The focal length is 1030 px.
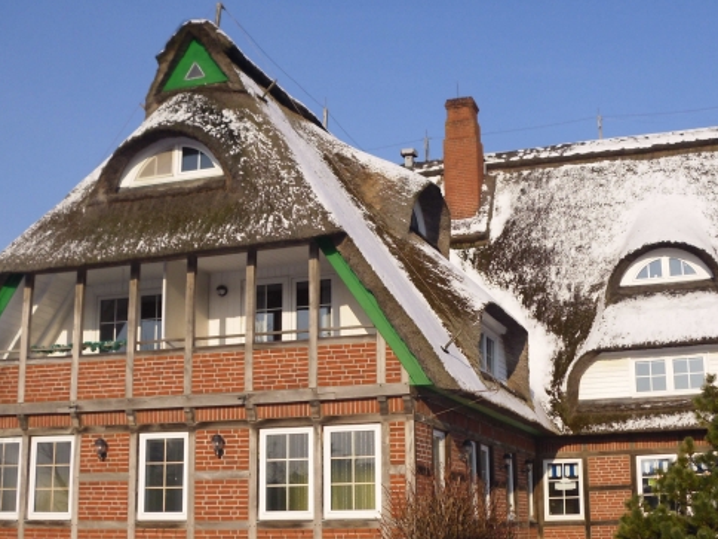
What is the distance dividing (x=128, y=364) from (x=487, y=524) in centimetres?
855

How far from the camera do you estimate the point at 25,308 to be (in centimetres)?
1739

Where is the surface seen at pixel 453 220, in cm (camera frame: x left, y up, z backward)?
(-233, 121, -2550)

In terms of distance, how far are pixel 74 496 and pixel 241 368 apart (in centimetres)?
348

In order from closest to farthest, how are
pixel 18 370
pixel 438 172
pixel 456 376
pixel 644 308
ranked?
1. pixel 456 376
2. pixel 18 370
3. pixel 644 308
4. pixel 438 172

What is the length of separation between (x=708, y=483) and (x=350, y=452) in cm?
600

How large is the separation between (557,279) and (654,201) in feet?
10.7

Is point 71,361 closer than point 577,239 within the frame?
Yes

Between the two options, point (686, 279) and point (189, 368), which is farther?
point (686, 279)

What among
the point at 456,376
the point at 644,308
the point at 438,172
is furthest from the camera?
the point at 438,172

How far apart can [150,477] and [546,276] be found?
34.2ft

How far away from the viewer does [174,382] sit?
16326 millimetres

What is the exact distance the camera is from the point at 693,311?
20.8 metres

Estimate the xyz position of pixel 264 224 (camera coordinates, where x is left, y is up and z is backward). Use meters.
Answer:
(1.42, 0.67, -15.65)

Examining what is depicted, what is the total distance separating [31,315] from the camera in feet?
58.6

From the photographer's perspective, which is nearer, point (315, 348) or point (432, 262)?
point (315, 348)

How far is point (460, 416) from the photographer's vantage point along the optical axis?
17.1 metres

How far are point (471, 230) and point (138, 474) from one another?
11190 mm

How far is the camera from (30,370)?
683 inches

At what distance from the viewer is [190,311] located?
644 inches

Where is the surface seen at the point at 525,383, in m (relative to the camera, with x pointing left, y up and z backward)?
(-3.34, -2.28, -20.53)

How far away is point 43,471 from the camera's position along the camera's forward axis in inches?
672

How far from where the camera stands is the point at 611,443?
21.2 metres
